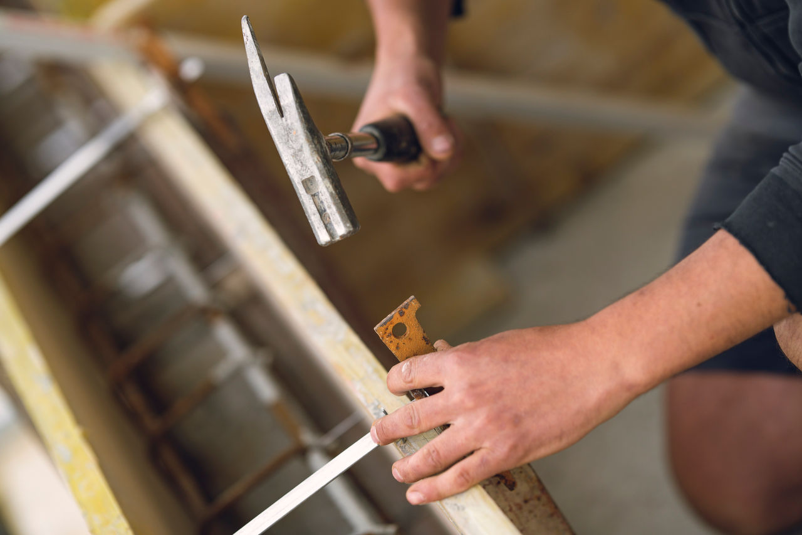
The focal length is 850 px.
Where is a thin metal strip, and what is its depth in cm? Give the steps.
Location: (308, 486)
Opposite edges: (234, 534), (372, 439)
Apparent size = sqrt((372 - 234)**2 + (534 - 439)**2) = 168 px
Real size ~ 14.2 cm
Distance from the camera = focal length * real size / apparent size = 850 * 14.2 / 168 = 71.8 cm
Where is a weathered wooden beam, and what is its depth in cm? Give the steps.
Location: (276, 271)
Opposite edges: (106, 62), (491, 531)
Apparent size = sqrt((491 - 106)**2 + (531 - 62)**2) = 607 px
Real size ~ 64.0 cm
Distance from the camera = focal length * real size / apparent size = 850 * 64.0 / 607 = 89.6 cm
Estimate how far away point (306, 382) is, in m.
1.046
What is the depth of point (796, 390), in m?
1.128
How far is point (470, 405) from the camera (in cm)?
63.7
